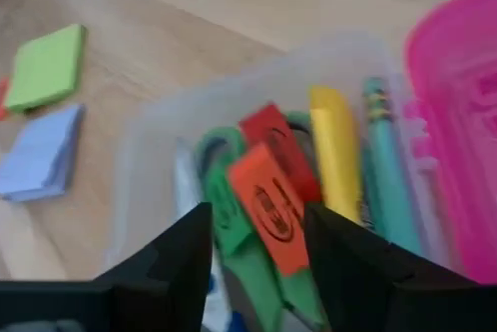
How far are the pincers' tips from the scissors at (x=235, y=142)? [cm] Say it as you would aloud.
six centimetres
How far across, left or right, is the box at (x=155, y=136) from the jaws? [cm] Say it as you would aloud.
six centimetres to the left
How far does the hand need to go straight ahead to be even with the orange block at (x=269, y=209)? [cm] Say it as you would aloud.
two centimetres
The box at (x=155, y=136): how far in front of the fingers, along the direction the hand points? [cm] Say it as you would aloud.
eleven centimetres
